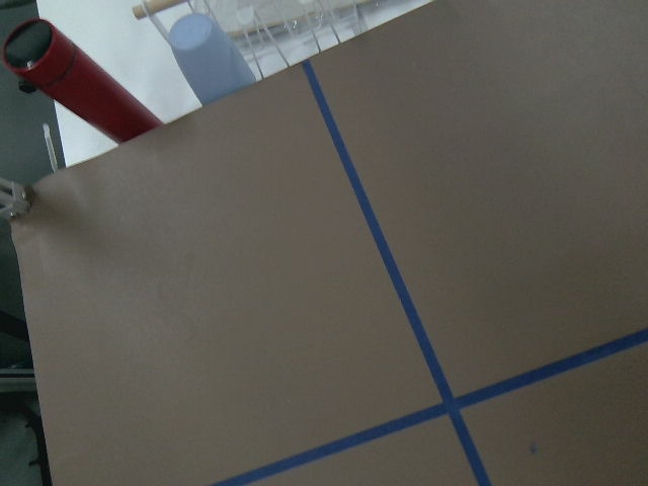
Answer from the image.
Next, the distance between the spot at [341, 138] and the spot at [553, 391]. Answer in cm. 26.4
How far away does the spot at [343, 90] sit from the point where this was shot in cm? 40.6
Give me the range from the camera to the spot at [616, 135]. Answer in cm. 37.0
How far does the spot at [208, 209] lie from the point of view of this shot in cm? 41.7
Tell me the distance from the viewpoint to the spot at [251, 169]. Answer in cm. 41.3
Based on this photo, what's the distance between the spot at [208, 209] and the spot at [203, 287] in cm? 6.9
